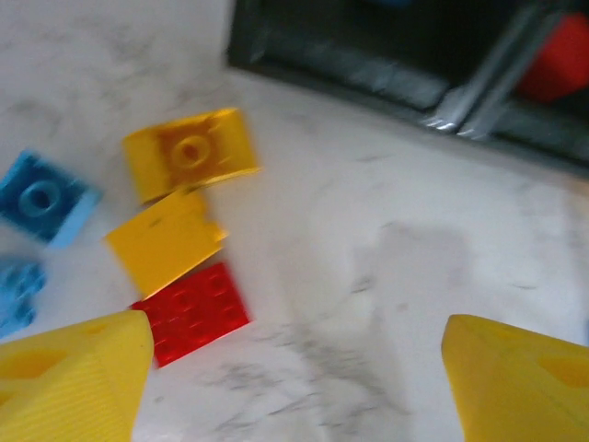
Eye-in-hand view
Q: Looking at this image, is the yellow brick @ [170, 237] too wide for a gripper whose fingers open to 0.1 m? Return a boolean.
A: False
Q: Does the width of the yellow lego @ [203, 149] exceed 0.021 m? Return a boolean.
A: True
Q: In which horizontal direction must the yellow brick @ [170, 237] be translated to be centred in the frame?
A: right
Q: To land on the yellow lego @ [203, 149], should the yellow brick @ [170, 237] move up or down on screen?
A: up
